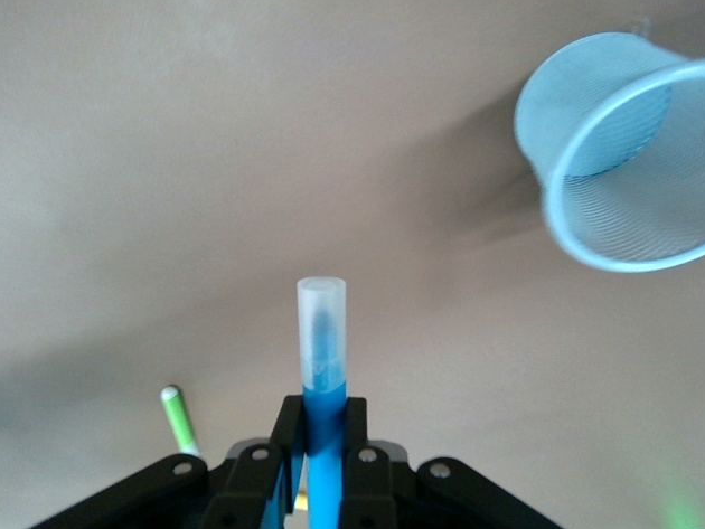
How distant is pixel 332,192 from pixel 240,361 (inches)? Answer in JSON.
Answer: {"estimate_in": 8.2}
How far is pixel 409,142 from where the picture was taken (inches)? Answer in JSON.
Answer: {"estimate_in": 10.8}
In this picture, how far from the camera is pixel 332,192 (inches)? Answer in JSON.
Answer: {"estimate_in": 11.9}
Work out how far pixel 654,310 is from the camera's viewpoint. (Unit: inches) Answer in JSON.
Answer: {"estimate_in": 12.7}
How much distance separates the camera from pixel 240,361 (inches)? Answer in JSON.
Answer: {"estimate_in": 16.4}
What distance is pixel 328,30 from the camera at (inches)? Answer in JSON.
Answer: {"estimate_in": 9.6}
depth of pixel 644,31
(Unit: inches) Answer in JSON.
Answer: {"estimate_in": 8.8}
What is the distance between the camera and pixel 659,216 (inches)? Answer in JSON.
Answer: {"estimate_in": 8.3}
